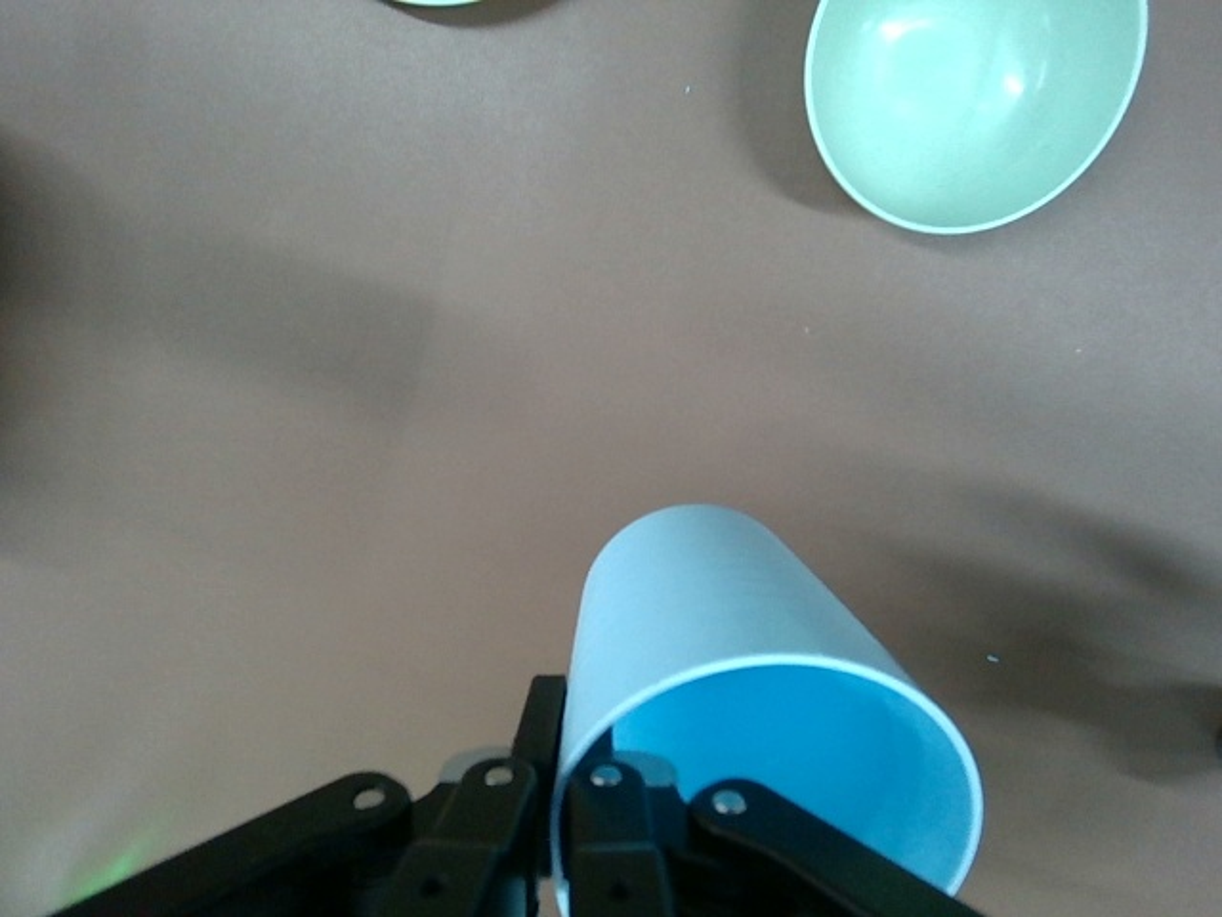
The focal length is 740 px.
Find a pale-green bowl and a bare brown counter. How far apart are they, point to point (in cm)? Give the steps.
Pale-green bowl: pixel (974, 106), depth ≈ 34.6 cm
Bare brown counter: pixel (384, 384), depth ≈ 42.8 cm
Gap in the image plane ≈ 32.7 cm
Depth gap = 42.8 - 34.6 = 8.2 cm
Straight-line distance = √(gap in the image plane² + depth gap²) = √(32.7² + 8.2²) = 33.7 cm
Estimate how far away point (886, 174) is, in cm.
35.1
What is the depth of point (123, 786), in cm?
55.3
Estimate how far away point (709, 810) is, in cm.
10.9
